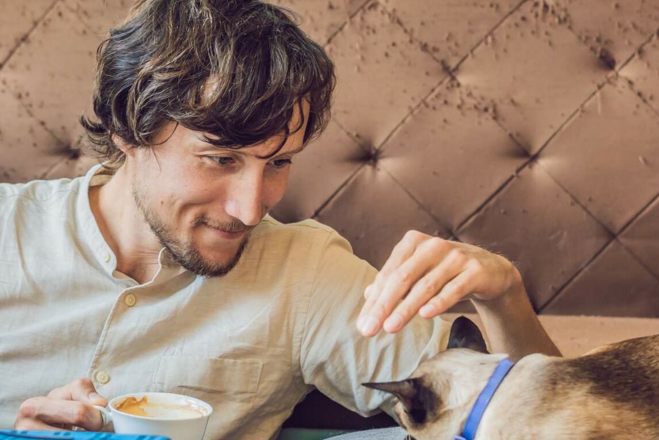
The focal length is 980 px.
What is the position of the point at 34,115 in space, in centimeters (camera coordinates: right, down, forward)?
(-66, -23, 218)

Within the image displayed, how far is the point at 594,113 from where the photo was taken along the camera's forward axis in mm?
2081

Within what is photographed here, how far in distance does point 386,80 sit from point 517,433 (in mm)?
1043

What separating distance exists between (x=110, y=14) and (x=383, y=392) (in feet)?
3.70

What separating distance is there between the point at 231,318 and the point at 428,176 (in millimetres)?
739

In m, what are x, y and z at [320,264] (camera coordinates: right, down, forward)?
(-0.01, 0.07, 1.58)

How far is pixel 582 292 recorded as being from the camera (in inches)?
83.0

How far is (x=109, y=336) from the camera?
4.87 ft

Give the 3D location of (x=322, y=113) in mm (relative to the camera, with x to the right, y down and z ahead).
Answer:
(-12, -176, 1640)

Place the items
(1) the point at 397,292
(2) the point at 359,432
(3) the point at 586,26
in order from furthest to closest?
(3) the point at 586,26 > (2) the point at 359,432 > (1) the point at 397,292

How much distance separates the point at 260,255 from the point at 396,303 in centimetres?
39

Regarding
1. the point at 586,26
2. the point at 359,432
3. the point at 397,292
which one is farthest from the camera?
the point at 586,26

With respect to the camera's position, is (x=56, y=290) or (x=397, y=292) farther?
(x=56, y=290)

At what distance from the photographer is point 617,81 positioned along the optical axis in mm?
2079

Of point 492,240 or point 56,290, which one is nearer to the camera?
point 56,290

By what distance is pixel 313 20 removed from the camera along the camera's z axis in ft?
6.97

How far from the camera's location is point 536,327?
5.05ft

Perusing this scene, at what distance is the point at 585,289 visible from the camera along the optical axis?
6.91ft

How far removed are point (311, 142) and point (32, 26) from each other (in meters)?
0.69

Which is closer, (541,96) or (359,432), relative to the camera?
(359,432)

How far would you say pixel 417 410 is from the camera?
132 cm

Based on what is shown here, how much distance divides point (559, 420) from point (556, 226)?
91 centimetres

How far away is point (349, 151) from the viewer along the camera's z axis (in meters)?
2.13
